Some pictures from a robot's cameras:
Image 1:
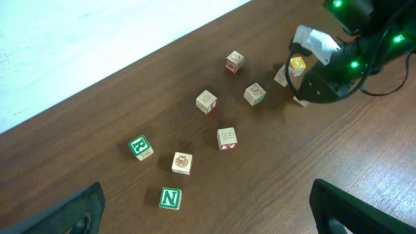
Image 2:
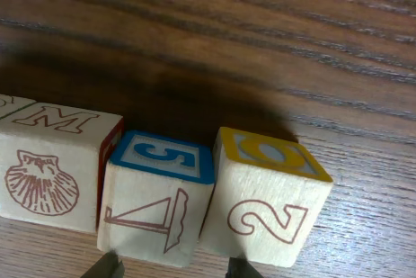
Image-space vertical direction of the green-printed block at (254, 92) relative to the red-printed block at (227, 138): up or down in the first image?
Up
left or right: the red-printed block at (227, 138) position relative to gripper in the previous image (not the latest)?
Right
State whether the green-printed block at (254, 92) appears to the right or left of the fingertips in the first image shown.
Right
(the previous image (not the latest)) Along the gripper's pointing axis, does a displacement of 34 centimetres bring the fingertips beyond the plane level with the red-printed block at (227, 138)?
Yes
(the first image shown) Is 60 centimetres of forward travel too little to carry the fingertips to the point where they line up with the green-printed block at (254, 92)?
No
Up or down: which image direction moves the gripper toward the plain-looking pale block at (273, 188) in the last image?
Up
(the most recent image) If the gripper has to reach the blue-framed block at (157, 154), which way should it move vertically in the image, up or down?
Up
